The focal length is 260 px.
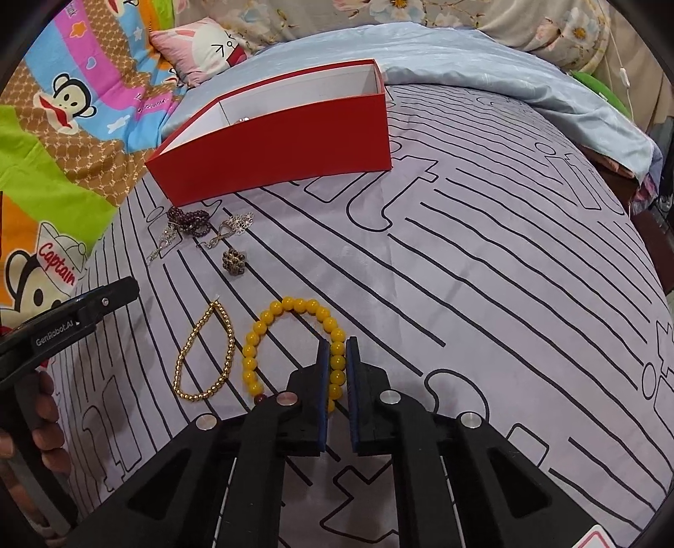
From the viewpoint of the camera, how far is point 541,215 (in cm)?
14.4

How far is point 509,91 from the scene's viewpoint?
10.78 inches

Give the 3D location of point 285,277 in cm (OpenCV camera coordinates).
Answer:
(-3.3, -0.4, 16.1)

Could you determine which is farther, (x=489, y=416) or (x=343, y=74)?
(x=343, y=74)

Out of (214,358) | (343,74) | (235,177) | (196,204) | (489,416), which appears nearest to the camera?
(489,416)

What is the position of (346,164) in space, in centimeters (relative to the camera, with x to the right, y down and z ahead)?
(0.6, -9.5, 19.3)

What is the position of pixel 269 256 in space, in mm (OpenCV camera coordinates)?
(-46, -19, 173)

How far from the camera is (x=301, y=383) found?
8.4 centimetres

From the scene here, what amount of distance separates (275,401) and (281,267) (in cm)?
10.5

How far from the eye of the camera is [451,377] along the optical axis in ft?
0.362

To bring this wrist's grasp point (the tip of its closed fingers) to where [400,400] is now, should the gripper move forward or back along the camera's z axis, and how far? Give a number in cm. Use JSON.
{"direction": "back", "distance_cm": 5.7}

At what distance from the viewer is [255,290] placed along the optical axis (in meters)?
0.160

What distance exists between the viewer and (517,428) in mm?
87

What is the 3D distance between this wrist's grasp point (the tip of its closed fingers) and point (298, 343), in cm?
2.4

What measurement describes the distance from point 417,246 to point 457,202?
5.1cm

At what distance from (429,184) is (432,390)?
0.145 meters

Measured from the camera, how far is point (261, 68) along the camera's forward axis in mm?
477

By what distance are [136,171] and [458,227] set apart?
0.574m

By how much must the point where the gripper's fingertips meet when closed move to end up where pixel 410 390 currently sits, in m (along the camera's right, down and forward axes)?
(0.033, 0.013, -0.017)

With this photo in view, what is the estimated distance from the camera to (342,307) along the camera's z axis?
142 millimetres

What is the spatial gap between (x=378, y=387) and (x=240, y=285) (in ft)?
0.388

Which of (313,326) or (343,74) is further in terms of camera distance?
(343,74)

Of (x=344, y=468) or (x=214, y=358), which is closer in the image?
(x=344, y=468)

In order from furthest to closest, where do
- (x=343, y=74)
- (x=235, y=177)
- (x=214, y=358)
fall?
(x=343, y=74) → (x=235, y=177) → (x=214, y=358)

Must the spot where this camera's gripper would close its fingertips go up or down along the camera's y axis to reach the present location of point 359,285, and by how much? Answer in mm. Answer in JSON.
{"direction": "up", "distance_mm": 36}

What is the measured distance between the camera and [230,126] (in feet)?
0.526

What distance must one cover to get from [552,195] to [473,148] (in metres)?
0.086
